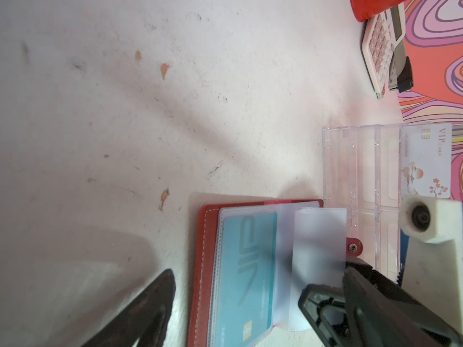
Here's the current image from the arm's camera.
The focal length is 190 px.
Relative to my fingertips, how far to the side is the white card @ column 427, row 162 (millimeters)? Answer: 217 mm to the right
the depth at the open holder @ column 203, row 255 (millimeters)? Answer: roughly 116 mm
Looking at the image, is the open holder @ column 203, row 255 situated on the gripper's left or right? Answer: left
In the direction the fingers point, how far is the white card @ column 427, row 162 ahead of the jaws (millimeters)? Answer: roughly 161 mm
